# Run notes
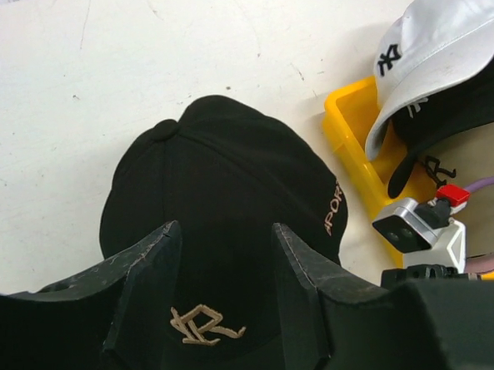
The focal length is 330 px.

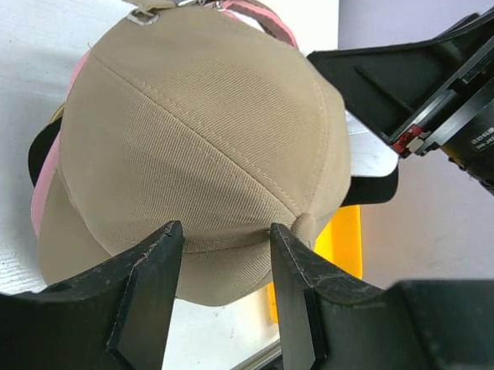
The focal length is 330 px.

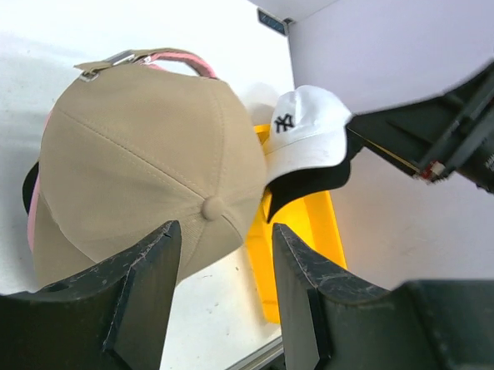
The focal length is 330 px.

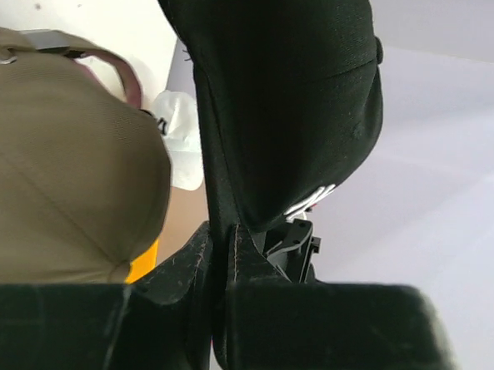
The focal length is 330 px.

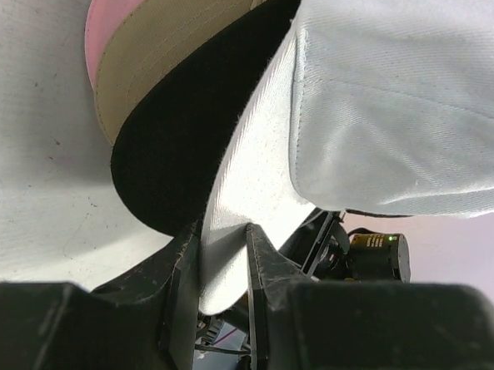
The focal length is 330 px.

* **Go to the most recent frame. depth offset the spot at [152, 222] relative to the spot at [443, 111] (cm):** 5.8
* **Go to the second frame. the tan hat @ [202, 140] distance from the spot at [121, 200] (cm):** 5.4
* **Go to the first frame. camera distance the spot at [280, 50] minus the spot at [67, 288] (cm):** 42.6
